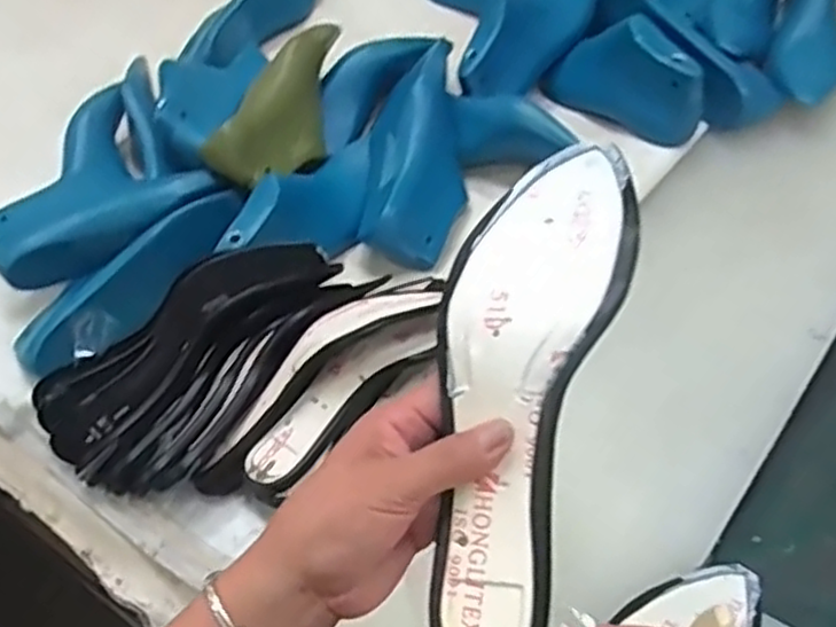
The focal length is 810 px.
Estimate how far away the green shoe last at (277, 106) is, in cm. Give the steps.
Edges: (338, 26), (219, 176)
Real size ~ 20.0 cm
Apparent size = sqrt((338 - 219)**2 + (176 - 26)**2) = 191 px
Depth = focal length * real size / apparent size = 810 * 20.0 / 191 = 84.8 cm
